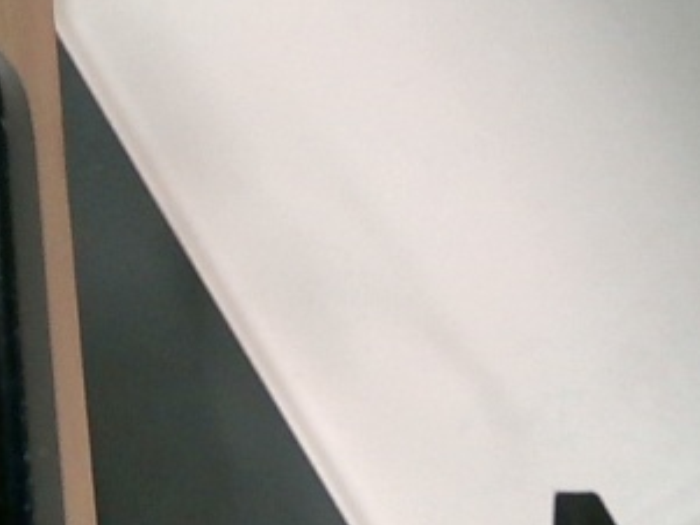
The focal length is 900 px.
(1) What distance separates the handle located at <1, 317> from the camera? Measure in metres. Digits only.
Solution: 0.137
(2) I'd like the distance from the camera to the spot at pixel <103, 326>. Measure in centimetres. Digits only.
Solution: 41.2
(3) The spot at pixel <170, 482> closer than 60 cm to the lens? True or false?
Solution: True.
